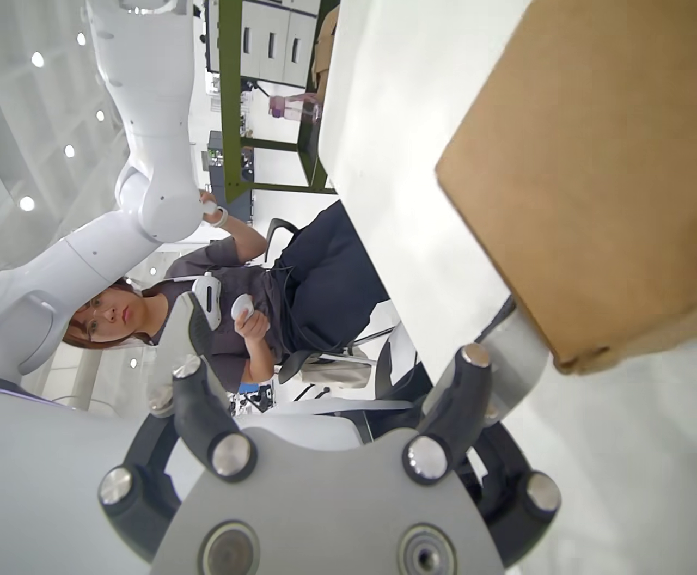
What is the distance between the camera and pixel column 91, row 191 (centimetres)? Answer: roughly 463.5 cm
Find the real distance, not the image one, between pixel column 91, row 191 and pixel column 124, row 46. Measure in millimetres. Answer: roughly 6394 mm
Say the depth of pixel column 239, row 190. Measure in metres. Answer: roughly 0.864 m
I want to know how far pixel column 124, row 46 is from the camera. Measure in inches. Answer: roughly 9.2 in
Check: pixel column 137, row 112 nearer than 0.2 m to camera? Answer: nope
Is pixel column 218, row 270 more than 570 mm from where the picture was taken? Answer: yep
